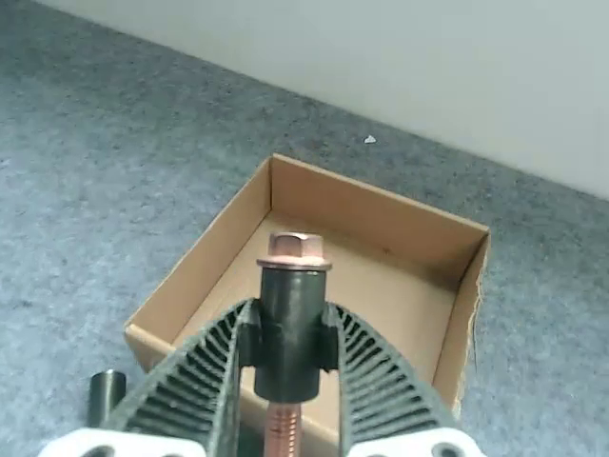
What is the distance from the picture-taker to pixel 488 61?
33.6cm

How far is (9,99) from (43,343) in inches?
10.91

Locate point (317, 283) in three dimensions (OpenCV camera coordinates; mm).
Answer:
(1, 15, 117)

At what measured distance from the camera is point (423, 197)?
35.4 cm

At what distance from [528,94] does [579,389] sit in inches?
8.56

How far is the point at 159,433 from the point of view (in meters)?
0.075

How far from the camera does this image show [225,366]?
3.68 inches

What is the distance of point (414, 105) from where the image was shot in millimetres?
391

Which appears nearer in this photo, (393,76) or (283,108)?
(393,76)

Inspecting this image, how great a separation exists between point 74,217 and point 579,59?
0.382m

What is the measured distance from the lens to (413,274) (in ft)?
0.982

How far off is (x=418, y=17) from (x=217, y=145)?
19.6 centimetres

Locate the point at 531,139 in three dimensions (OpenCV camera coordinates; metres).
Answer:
(0.181, -0.075, 0.361)

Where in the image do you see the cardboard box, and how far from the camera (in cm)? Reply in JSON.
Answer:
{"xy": [365, 217], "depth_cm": 29.6}

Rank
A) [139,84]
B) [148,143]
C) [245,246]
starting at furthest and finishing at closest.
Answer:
[139,84]
[148,143]
[245,246]

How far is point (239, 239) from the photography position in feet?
0.966

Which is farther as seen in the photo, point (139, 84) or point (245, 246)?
point (139, 84)

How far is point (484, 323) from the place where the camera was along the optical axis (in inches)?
11.04
